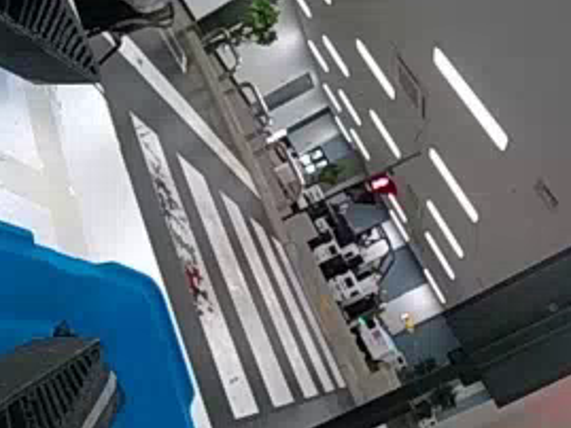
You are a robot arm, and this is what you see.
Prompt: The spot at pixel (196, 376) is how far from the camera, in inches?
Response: 91.3 in

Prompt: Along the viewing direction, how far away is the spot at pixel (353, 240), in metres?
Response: 9.375 m

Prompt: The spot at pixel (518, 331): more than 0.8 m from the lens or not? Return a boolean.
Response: true

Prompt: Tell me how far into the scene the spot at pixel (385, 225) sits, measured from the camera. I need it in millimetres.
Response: 9393 mm

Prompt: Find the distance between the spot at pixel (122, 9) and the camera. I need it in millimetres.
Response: 2108 mm

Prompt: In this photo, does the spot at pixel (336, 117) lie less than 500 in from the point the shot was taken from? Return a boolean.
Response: true

